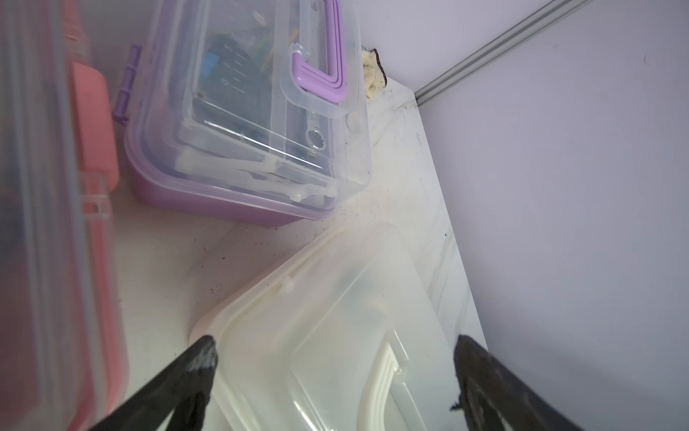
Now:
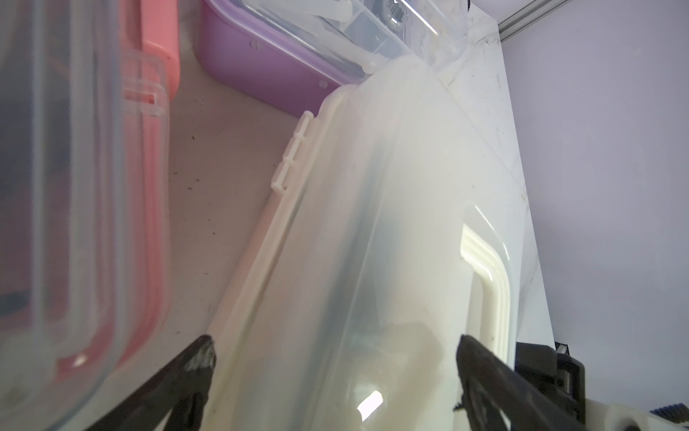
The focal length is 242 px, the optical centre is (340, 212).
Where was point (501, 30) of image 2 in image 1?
[417, 97]
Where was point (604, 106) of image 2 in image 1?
[499, 158]
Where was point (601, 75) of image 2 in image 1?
[493, 135]
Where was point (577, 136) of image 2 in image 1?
[484, 182]
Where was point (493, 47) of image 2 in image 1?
[411, 112]
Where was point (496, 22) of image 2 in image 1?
[413, 91]
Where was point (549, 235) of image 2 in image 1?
[476, 267]
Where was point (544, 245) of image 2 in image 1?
[473, 276]
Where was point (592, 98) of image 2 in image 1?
[490, 152]
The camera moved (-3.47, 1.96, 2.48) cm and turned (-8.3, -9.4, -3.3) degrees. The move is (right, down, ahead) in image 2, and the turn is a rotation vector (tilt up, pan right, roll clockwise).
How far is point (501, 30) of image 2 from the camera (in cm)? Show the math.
Match in image 1: (417, 97)
Lens distortion: small, but non-square pixels can throw off triangulation
Estimated depth ≈ 59.9 cm
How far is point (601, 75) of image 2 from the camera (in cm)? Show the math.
Match in image 1: (493, 135)
Lens distortion: small, but non-square pixels can throw off triangulation
Estimated depth ≈ 49.2 cm
